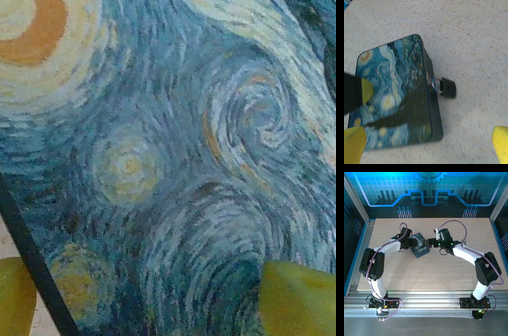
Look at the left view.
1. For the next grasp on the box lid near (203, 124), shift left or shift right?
Right
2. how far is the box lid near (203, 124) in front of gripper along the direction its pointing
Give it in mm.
About 14 mm
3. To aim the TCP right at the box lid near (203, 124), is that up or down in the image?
Up
